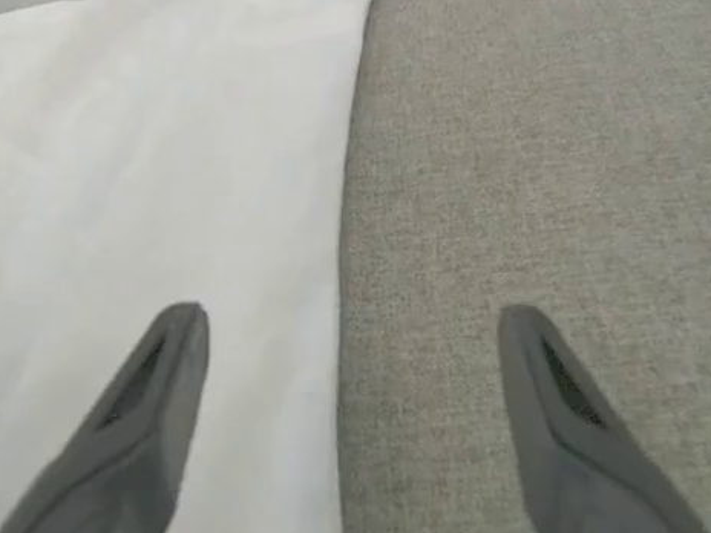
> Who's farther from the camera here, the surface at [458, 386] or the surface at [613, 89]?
the surface at [613, 89]
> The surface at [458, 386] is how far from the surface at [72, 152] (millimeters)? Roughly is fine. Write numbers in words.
one hundred forty millimetres
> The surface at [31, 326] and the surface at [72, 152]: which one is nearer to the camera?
the surface at [31, 326]
